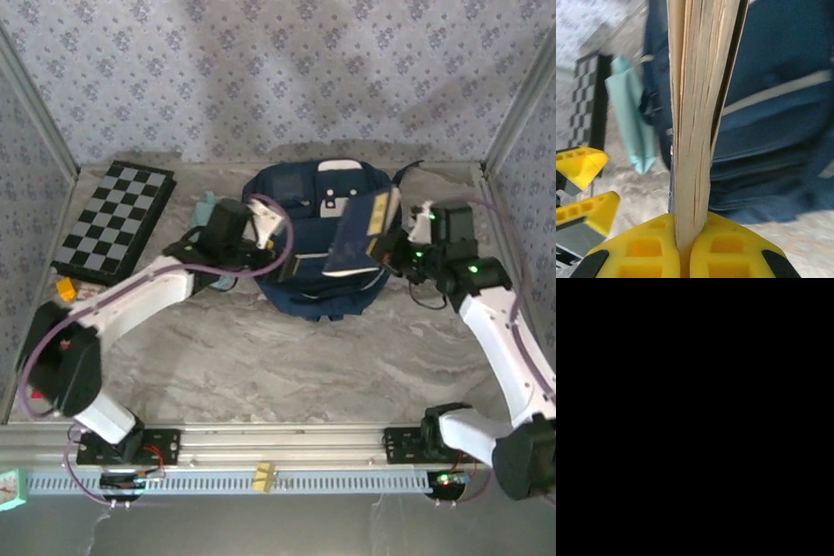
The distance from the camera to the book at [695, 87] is 5.8 cm.
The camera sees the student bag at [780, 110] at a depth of 22.3 cm.
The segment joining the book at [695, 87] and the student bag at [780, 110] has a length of 18.4 cm.
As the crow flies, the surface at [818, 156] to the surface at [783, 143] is 3.1 cm.
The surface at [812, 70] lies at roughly 20.1 cm from the camera.
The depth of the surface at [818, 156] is 20.1 cm.
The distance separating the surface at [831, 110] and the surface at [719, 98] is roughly 16.4 cm.
